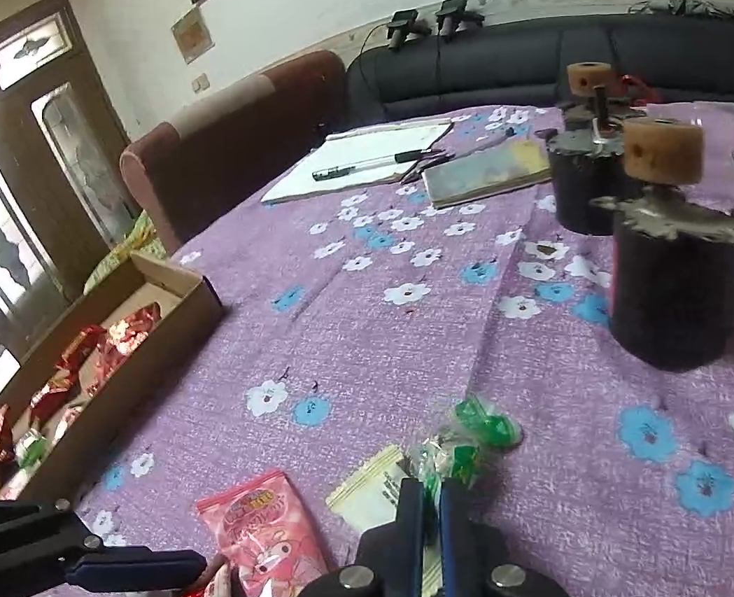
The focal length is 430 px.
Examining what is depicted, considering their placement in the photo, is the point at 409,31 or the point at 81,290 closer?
the point at 409,31

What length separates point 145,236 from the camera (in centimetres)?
224.4

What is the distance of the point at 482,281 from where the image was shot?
22.8 centimetres

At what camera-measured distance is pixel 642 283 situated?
13.5 cm

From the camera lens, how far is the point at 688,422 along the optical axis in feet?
0.394

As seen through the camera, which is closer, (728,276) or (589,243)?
(728,276)

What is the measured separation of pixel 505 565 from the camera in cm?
7.0

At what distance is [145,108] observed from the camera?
2.665 meters

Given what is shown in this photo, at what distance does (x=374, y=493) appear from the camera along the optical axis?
14.0 centimetres

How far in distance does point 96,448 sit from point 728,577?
0.341m

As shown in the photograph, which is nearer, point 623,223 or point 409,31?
point 623,223

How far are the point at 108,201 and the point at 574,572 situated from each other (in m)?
3.524

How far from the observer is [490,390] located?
6.48 inches

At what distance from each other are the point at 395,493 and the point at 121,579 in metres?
0.113

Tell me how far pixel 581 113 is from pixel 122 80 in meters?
3.460

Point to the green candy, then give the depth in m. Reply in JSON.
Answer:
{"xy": [445, 458], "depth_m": 0.131}

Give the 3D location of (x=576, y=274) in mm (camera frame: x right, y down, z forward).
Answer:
(108, -15, 205)

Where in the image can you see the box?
[181, 297]

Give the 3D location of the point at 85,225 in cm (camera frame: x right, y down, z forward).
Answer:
(-209.9, -63.4, 268.4)
